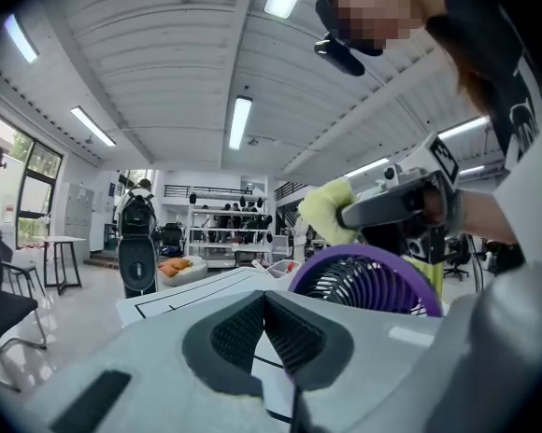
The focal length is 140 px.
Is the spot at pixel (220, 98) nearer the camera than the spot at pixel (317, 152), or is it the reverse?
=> The spot at pixel (220, 98)
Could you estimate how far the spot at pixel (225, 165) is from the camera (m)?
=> 3.73 m
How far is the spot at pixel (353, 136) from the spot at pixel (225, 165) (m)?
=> 3.25 m
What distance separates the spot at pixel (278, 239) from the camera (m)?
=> 3.54 m
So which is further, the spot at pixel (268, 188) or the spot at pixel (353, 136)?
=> The spot at pixel (268, 188)
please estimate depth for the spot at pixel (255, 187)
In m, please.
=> 5.86 m
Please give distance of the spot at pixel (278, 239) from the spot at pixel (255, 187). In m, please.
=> 3.07 m
